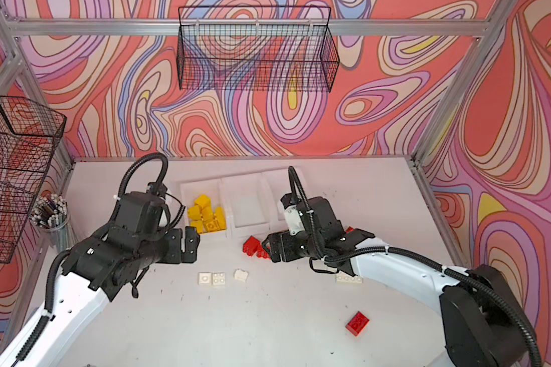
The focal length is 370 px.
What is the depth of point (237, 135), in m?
1.225
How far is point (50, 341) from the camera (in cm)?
42.8
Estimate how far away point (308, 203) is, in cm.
70.8
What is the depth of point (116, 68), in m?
1.039
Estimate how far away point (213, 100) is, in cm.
112.9
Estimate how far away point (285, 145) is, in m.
1.268
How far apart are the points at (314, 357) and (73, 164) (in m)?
0.958
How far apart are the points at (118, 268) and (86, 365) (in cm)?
45.0
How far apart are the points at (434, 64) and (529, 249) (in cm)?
54.4
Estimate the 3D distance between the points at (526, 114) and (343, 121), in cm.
47.4
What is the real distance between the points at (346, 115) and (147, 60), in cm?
63.2
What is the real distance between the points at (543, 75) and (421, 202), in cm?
45.8
